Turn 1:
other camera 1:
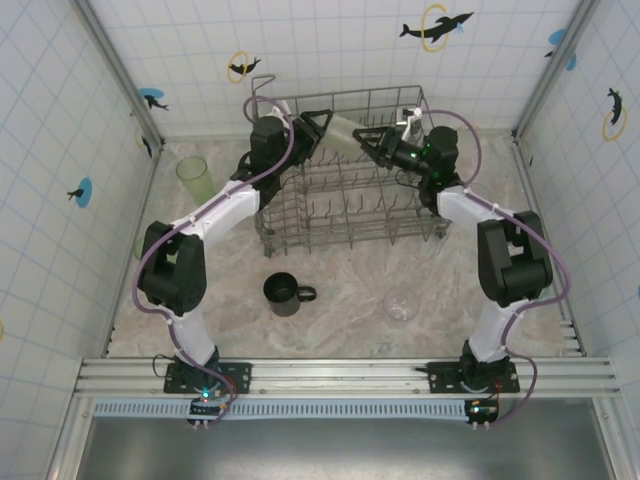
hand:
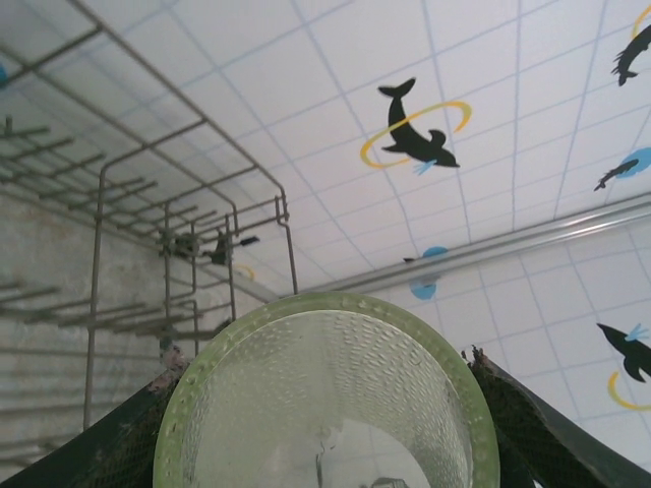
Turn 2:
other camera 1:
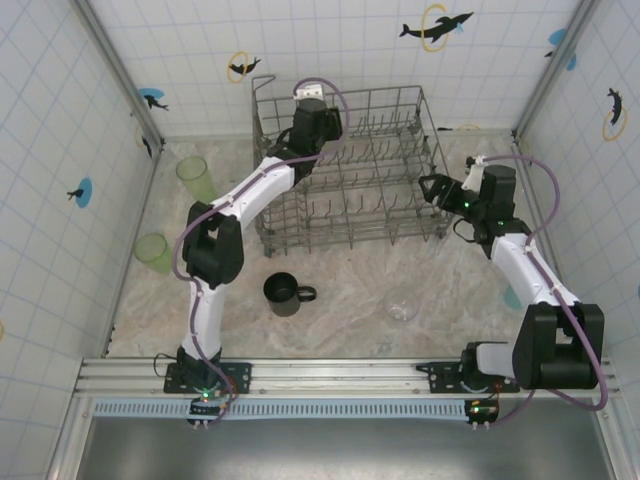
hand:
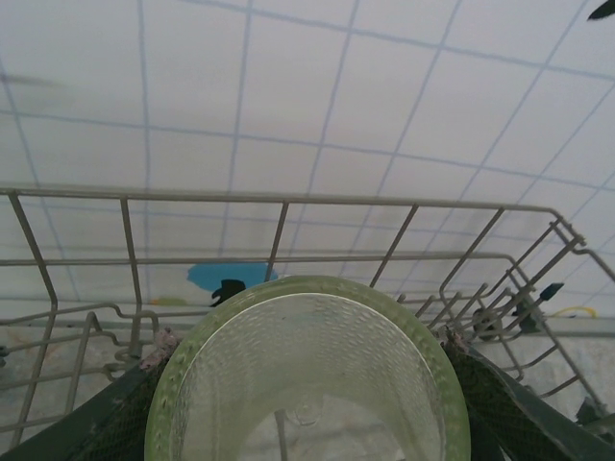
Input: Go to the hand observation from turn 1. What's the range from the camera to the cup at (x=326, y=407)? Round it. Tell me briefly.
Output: The depth is 12 cm.
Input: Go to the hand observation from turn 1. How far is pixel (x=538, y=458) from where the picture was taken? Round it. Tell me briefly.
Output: It's roughly 6 cm from the lens.
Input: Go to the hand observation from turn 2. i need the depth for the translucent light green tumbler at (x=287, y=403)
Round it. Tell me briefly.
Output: Somewhere near 11 cm.
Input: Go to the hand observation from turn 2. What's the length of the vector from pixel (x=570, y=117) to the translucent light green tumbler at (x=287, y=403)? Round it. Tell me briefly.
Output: They're about 31 cm apart.
